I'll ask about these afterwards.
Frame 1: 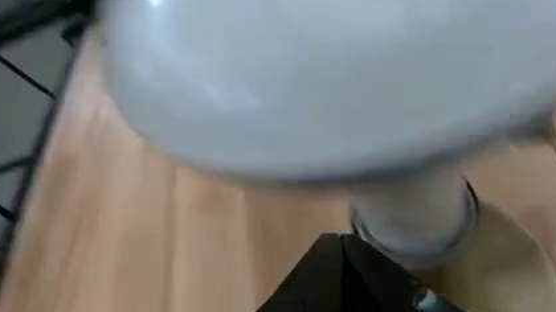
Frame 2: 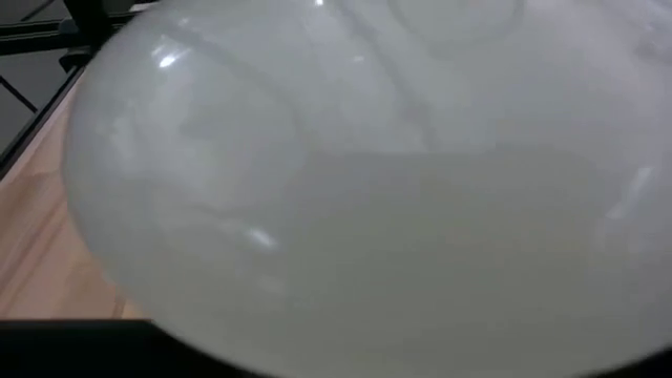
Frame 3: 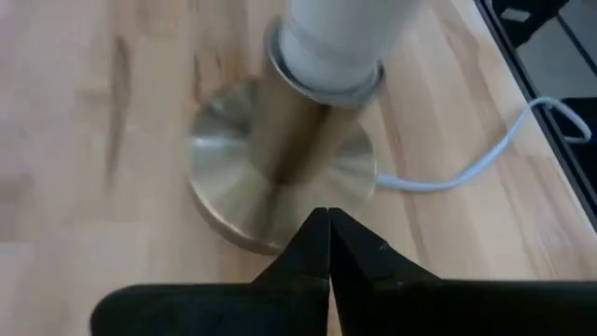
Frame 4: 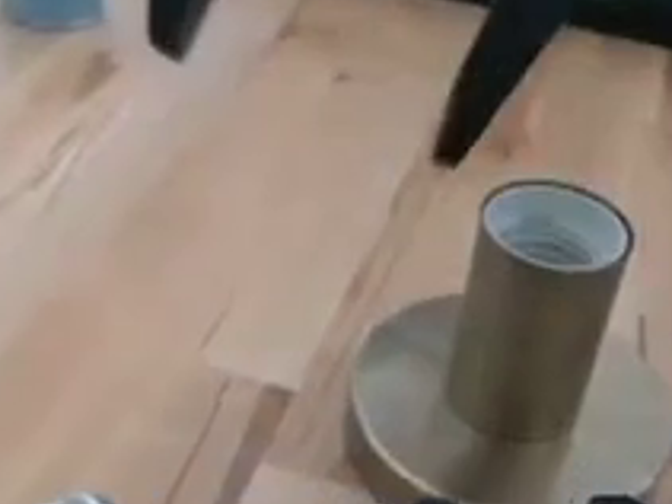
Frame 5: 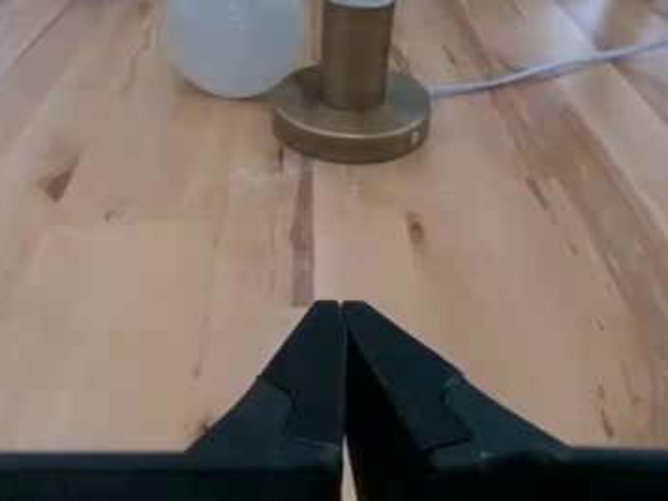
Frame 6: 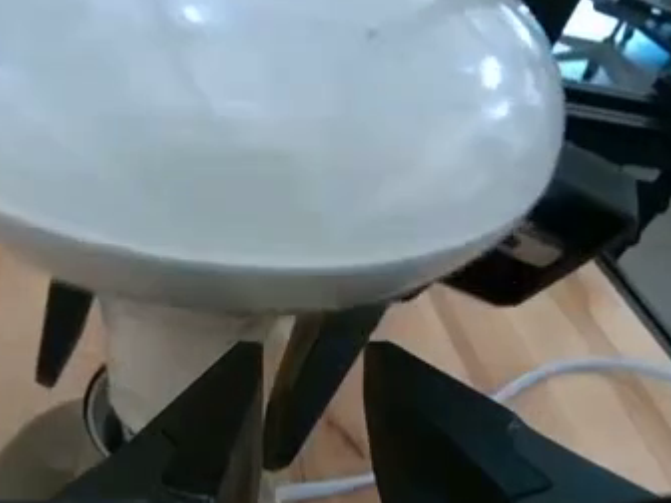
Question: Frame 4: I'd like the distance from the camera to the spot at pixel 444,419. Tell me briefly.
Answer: The camera is 29.3 cm from the spot at pixel 444,419.

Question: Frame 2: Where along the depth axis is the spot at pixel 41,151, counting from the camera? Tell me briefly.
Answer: 32.6 cm from the camera.

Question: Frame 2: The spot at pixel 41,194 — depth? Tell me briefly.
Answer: The depth is 28.2 cm.

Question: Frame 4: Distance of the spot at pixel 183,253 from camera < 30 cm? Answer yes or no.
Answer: no

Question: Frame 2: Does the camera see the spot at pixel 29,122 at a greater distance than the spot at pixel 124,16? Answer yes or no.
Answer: no

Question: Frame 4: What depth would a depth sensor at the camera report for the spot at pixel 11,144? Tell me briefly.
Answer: Its depth is about 42.0 cm.

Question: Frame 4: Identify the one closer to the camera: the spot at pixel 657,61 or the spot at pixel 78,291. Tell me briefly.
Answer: The spot at pixel 78,291 is nearer.

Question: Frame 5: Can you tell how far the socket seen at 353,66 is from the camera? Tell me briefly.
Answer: The camera is 33.9 cm from the socket seen at 353,66.

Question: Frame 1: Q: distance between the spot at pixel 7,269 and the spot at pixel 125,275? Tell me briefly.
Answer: 10.8 cm

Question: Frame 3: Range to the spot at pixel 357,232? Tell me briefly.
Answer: Estimated at 8.2 cm.

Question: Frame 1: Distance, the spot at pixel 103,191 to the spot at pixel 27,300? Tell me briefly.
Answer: Best guess: 8.9 cm.

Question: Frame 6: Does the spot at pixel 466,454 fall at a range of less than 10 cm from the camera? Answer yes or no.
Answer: yes

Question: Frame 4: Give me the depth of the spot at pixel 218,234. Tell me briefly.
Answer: Around 38.3 cm.

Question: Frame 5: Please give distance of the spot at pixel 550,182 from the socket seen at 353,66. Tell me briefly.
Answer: Best guess: 12.6 cm.

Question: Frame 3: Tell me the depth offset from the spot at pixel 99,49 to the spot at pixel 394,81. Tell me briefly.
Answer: The spot at pixel 394,81 sits 4.9 cm further back.

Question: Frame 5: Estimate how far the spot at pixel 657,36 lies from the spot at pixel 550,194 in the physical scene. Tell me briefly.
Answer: Just about 26.3 cm.

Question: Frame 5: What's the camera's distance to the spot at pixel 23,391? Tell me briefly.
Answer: The camera is 22.4 cm from the spot at pixel 23,391.

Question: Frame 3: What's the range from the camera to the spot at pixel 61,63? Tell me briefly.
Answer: Depth: 16.0 cm.

